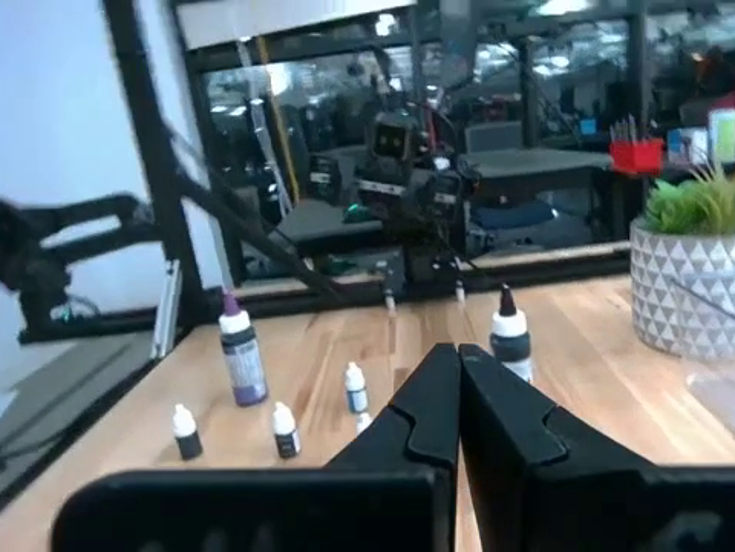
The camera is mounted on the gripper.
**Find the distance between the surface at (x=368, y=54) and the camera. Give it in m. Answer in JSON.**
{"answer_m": 2.70}

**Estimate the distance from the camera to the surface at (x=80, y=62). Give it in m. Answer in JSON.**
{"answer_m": 1.82}

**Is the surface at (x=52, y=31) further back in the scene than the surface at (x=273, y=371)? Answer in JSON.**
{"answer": true}

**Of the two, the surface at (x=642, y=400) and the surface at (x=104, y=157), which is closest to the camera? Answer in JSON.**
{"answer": "surface at (x=642, y=400)"}

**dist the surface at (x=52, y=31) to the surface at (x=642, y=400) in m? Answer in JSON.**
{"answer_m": 2.04}

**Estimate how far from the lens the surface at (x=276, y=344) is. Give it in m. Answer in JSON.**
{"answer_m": 0.67}

